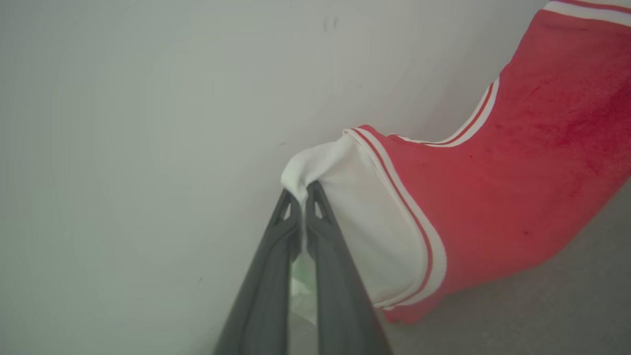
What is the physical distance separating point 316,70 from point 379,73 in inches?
3.14

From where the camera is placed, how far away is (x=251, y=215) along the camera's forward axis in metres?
0.341

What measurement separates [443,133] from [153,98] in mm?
379

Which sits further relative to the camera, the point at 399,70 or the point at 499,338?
the point at 399,70

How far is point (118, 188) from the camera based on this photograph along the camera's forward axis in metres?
0.275

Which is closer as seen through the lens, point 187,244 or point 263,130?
point 263,130

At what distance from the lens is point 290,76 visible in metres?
0.268

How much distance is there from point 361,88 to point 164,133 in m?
0.233

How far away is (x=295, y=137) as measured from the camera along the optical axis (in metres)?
0.303

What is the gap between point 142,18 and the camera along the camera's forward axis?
21.0cm

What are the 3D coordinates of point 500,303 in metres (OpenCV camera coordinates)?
(0.170, 0.123, 0.212)

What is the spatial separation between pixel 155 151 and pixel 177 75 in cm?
9.0

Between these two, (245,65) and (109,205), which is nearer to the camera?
(245,65)

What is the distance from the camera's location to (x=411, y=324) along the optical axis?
0.747 ft

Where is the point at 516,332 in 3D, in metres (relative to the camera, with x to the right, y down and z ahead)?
(0.168, 0.136, 0.190)

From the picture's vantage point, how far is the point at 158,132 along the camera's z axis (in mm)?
259

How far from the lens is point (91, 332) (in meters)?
0.372
